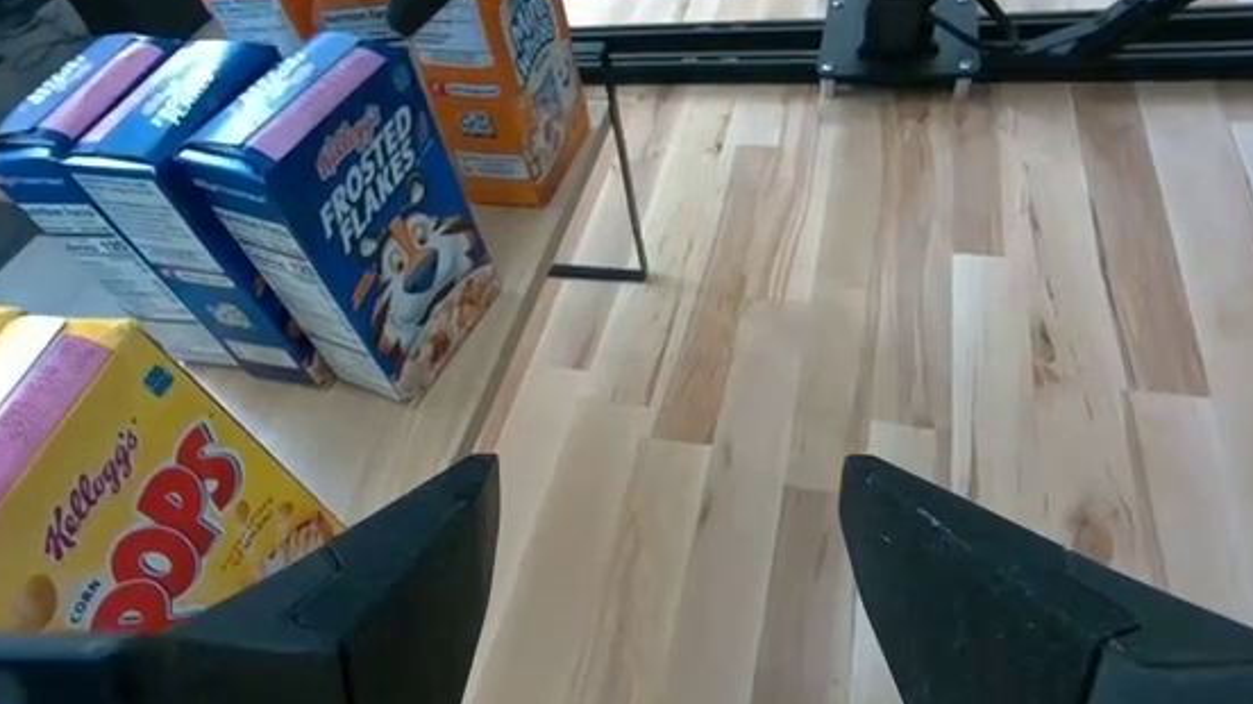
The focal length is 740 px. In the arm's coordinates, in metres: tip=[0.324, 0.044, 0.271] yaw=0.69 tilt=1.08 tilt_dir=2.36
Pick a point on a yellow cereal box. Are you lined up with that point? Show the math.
Yellow cereal box: pixel (91, 507)
Spot straight below the gripper: below the picture
Error right in the picture ~ -0.140 m
Error up in the picture ~ 0.030 m
Picture right, in the arm's axes = (cos(yaw), sin(yaw)) = (cos(0.69), sin(0.69)) = (0.771, 0.637)
Picture up, in the arm's axes = (-sin(yaw), cos(yaw)) = (-0.637, 0.771)
Move = error right * picture right + error up * picture up = -0.140 * (0.771, 0.637) + 0.030 * (-0.637, 0.771) = (-0.127, -0.066) m
Target = tip + move = (0.324, 0.044) + (-0.127, -0.066) = (0.197, -0.022) m
Distance to move = sqrt((-0.127)**2 + (-0.066)**2) = 0.143 m
Lined up (within 0.02 m)? 0.143 >= 0.02, so no
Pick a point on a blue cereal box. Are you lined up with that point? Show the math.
Blue cereal box: pixel (318, 162)
Spot straight below the gripper: below the picture
Error right in the picture ~ -0.107 m
Error up in the picture ~ 0.141 m
Picture right, in the arm's axes = (cos(yaw), sin(yaw)) = (cos(0.69), sin(0.69)) = (0.771, 0.637)
Picture up, in the arm's axes = (-sin(yaw), cos(yaw)) = (-0.637, 0.771)
Move = error right * picture right + error up * picture up = -0.107 * (0.771, 0.637) + 0.141 * (-0.637, 0.771) = (-0.172, 0.041) m
Target = tip + move = (0.324, 0.044) + (-0.172, 0.041) = (0.152, 0.085) m
Distance to move = sqrt((-0.172)**2 + 0.041**2) = 0.177 m
Lined up (within 0.02 m)? 0.177 >= 0.02, so no
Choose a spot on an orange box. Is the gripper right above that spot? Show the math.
Orange box: pixel (262, 12)
Spot straight below the gripper: below the picture
Error right in the picture ~ -0.166 m
Error up in the picture ~ 0.265 m
Picture right, in the arm's axes = (cos(yaw), sin(yaw)) = (cos(0.69), sin(0.69)) = (0.771, 0.637)
Picture up, in the arm's axes = (-sin(yaw), cos(yaw)) = (-0.637, 0.771)
Move = error right * picture right + error up * picture up = -0.166 * (0.771, 0.637) + 0.265 * (-0.637, 0.771) = (-0.297, 0.099) m
Target = tip + move = (0.324, 0.044) + (-0.297, 0.099) = (0.027, 0.143) m
Distance to move = sqrt((-0.297)**2 + 0.099**2) = 0.313 m
Lined up (within 0.02 m)? 0.313 >= 0.02, so no
